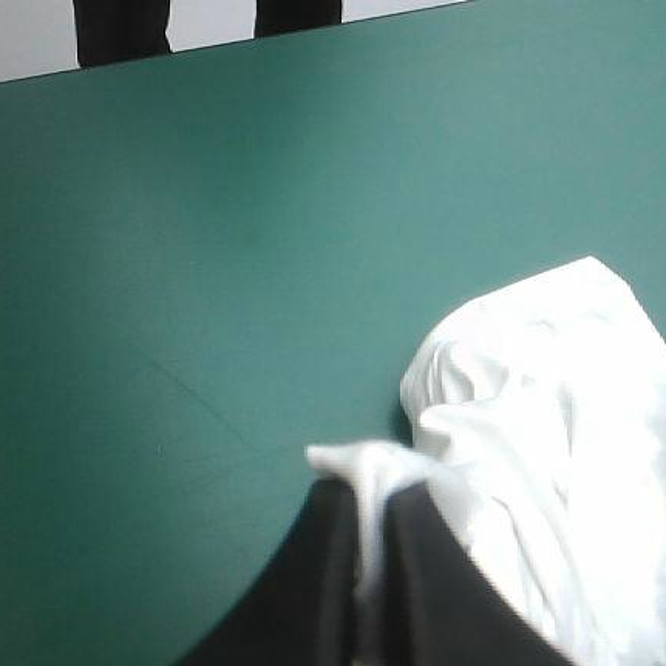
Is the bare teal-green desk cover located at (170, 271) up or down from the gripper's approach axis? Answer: Down
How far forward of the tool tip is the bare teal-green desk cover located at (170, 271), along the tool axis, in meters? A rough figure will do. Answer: 0.36 m
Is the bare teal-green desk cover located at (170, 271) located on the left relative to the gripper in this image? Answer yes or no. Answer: Yes
